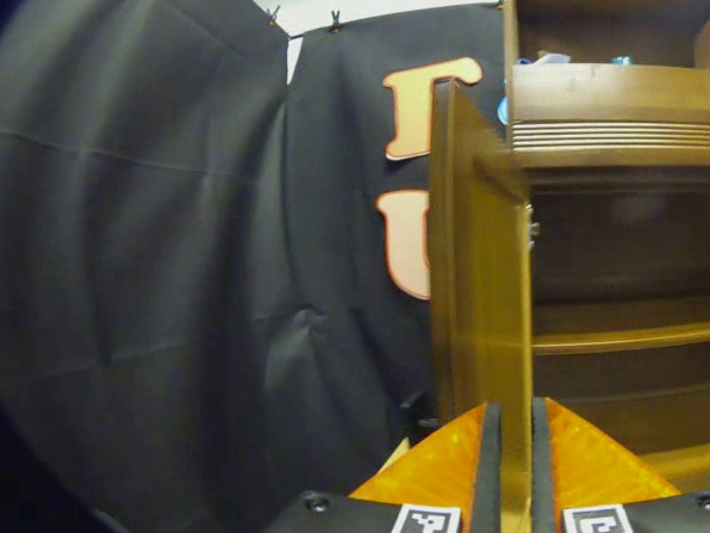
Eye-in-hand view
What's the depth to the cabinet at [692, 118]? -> Approx. 28.3 centimetres
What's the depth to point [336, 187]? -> Approx. 112.2 centimetres
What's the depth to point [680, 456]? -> Approx. 39.3 centimetres
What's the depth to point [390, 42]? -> Approx. 109.6 centimetres
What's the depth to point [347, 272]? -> Approx. 113.8 centimetres
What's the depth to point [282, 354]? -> Approx. 96.9 centimetres
